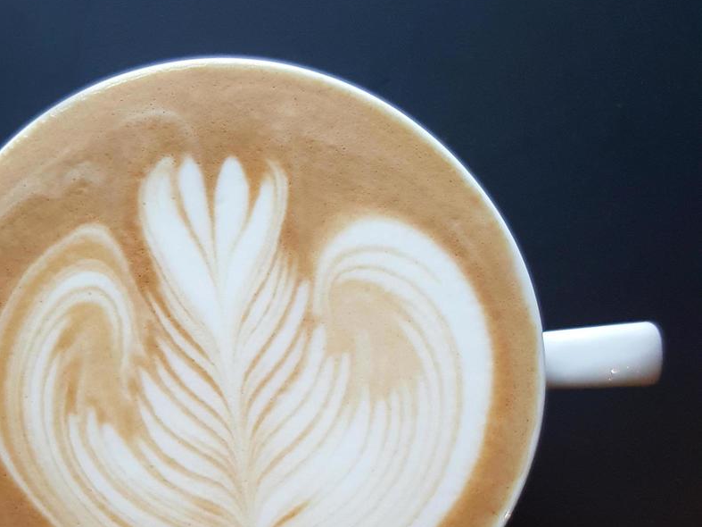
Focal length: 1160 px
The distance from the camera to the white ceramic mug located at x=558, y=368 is 189 millimetres.
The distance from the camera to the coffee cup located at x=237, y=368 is 180 millimetres.
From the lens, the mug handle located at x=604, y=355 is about 189 millimetres away.
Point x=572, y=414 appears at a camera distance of 232 millimetres.
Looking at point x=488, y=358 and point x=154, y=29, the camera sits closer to point x=488, y=358.
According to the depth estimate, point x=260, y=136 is 176 millimetres from the camera.
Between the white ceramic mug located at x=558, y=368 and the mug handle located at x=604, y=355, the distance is 8 millimetres.
